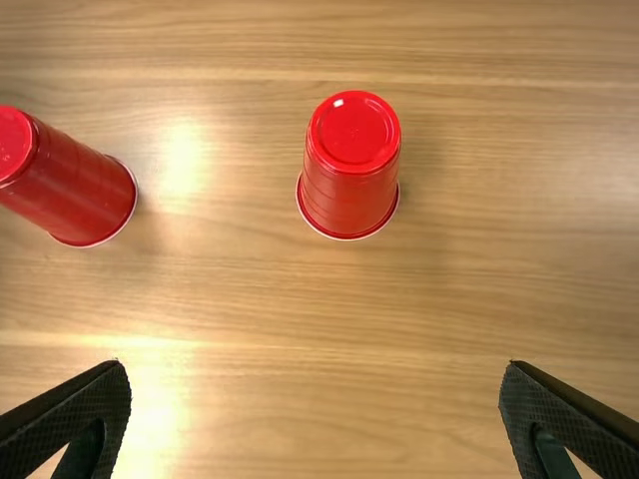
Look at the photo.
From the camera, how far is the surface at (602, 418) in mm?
Approx. 63 mm
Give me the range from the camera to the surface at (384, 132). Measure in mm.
Approx. 259 mm
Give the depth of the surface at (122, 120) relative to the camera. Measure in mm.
Approx. 398 mm
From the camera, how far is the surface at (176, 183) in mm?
Approx. 380 mm
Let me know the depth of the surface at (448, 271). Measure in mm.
Approx. 350 mm
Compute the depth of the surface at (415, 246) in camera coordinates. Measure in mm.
Approx. 357 mm
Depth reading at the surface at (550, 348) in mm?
Approx. 332 mm
